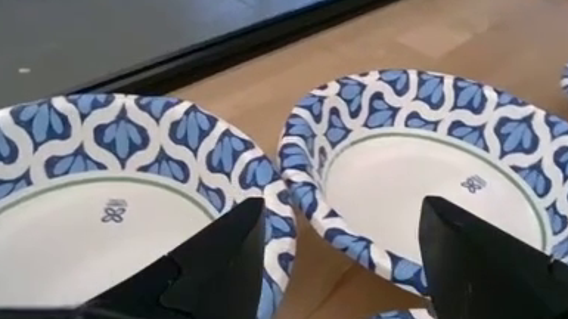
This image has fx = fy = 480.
[INFO] pixel (x=509, y=197) observed depth: 289 millimetres
[INFO] range to pixel (x=61, y=84): 1813 millimetres
[INFO] shallower of pixel (x=329, y=118) and pixel (x=134, y=24): Pixel (x=329, y=118)
[INFO] distant one of pixel (x=520, y=204), pixel (x=387, y=40): Pixel (x=387, y=40)
[INFO] point-to-point distance pixel (x=134, y=24)–pixel (x=520, y=204): 2180 millimetres
[INFO] distance camera to pixel (x=399, y=133): 324 millimetres
